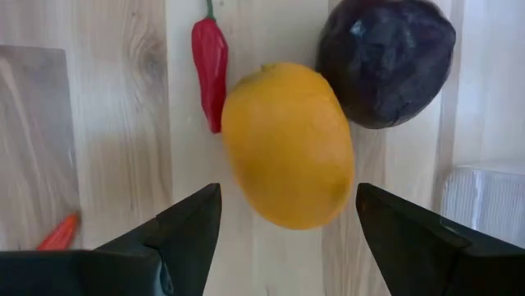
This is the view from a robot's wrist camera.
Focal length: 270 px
If the arm carries something sideways from the small red chili near (208, 41) to the dark purple round vegetable near (387, 43), which direction does it move across the picture, right or left?
right
Counting the dark purple round vegetable near (387, 43) and the small red chili near (208, 41), how many lie further right in the image than the small red chili near (208, 41): one or none?
one
Reading the picture as a north-up map, is the small red chili near (208, 41) further south than the yellow fruit near (287, 130)?
no
